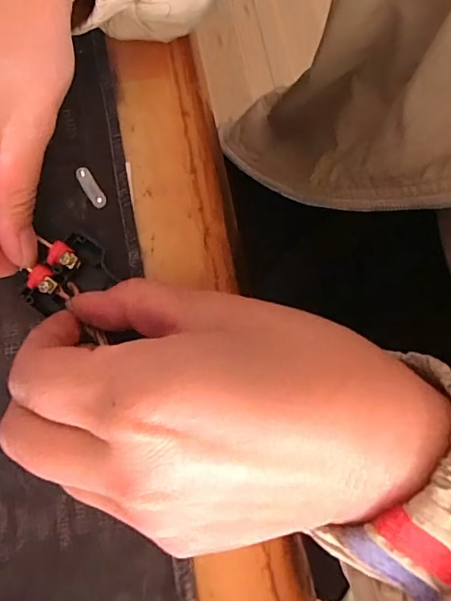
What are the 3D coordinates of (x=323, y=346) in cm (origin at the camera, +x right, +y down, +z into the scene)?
(2.6, 1.1, 15.8)

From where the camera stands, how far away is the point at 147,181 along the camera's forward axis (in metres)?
0.22

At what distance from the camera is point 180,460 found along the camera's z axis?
13.7 centimetres

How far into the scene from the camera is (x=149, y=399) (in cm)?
13.0

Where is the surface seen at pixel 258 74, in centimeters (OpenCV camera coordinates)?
(6.4, -51.4, 104.4)

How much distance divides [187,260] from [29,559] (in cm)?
13.3

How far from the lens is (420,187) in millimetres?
275

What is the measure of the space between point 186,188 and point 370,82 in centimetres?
16.8

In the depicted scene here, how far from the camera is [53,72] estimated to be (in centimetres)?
15.3

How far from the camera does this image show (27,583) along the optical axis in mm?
193

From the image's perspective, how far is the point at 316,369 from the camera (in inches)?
5.90

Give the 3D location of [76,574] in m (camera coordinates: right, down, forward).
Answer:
(-0.060, 0.100, 0.196)

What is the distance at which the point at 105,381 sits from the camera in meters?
0.13

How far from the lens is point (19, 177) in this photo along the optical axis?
0.559 ft
